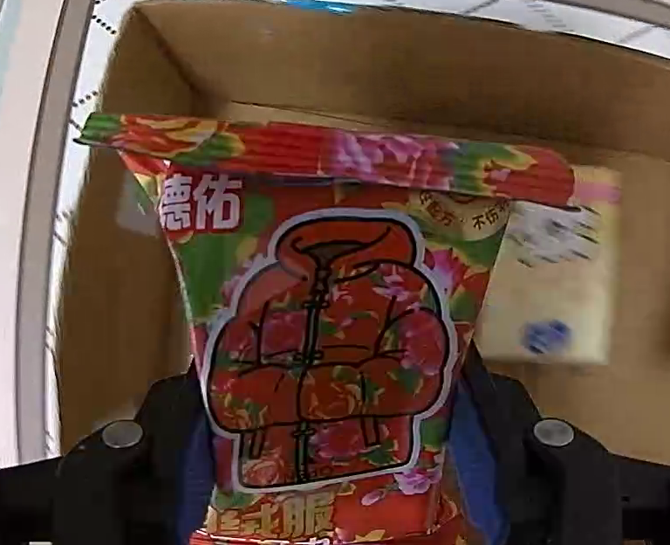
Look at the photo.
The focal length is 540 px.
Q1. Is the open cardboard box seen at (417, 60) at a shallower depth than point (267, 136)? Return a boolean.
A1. false

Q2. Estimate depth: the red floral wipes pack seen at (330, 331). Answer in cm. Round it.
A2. 9 centimeters

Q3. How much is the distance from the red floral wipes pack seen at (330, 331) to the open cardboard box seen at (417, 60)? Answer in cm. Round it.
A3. 14 centimeters

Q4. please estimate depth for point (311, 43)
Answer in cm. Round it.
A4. 18 centimeters

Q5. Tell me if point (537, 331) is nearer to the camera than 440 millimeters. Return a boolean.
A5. true

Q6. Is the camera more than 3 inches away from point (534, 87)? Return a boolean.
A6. true

